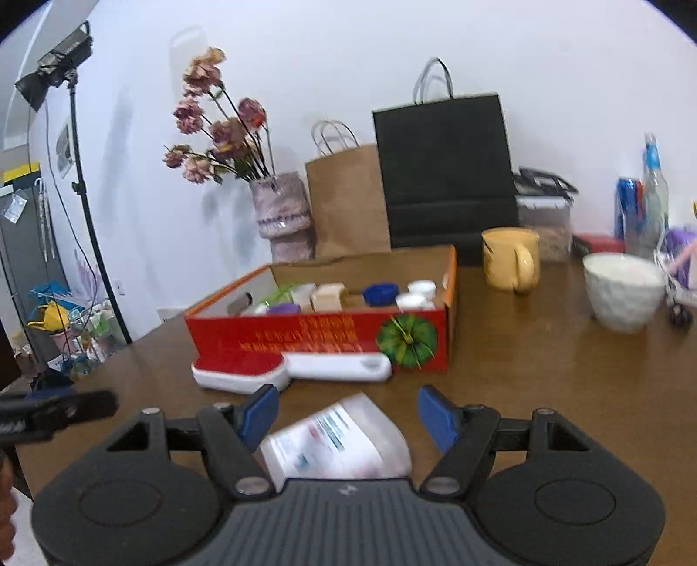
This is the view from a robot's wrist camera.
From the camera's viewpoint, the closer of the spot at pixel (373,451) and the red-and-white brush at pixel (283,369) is the spot at pixel (373,451).
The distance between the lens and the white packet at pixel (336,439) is 19.4 centimeters.
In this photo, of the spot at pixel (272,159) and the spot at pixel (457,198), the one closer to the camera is the spot at pixel (457,198).
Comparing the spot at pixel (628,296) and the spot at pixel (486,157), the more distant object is the spot at pixel (486,157).
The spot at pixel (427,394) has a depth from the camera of 12.2 centimeters.
